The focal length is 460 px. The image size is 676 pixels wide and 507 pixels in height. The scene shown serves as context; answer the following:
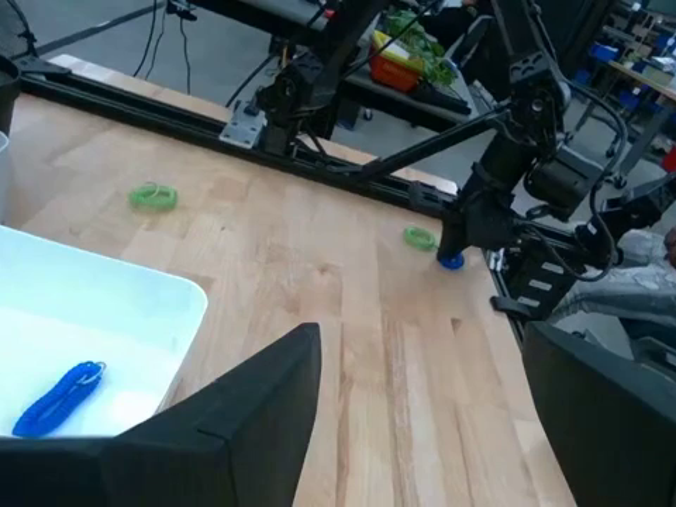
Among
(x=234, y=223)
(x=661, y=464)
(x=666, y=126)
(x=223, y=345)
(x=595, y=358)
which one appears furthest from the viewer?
(x=666, y=126)

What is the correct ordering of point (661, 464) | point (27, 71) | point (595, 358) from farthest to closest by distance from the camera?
point (27, 71), point (595, 358), point (661, 464)

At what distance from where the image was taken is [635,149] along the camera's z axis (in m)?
3.53

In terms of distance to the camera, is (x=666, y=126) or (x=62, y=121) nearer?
(x=62, y=121)

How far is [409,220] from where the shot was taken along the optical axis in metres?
0.72

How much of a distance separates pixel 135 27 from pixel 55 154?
3055 millimetres

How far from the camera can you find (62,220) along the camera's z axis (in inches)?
19.10

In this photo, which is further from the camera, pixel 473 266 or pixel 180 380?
pixel 473 266

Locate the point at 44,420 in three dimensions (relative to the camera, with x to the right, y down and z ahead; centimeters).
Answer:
(-19.2, 11.0, 31.3)

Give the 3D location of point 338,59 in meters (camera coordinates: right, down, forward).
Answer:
(0.002, -0.267, 0.633)

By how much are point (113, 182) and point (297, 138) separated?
0.32 m

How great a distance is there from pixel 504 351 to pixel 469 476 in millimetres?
189

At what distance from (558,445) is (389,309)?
44.6cm

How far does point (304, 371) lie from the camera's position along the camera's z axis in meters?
0.09

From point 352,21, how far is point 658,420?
62.7 centimetres

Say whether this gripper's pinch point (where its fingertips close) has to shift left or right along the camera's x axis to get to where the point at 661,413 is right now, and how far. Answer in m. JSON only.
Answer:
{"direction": "right", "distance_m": 0.025}

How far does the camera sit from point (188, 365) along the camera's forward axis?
39.0 centimetres

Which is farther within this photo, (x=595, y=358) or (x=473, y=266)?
(x=473, y=266)

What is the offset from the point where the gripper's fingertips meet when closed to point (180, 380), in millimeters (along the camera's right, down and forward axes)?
(-145, 82, 268)

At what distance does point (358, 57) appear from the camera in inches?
41.06

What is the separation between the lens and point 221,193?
609 millimetres

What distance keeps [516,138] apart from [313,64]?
0.30 meters

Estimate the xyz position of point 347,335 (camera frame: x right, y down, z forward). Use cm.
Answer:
(1.0, 8.5, 47.4)

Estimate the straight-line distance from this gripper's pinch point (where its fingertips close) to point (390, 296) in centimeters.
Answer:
44.4

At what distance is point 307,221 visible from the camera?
2.040 ft

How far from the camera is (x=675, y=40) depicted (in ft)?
11.28

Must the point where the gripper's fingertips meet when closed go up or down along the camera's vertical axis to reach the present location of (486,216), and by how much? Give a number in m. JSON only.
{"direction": "up", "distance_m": 0.067}
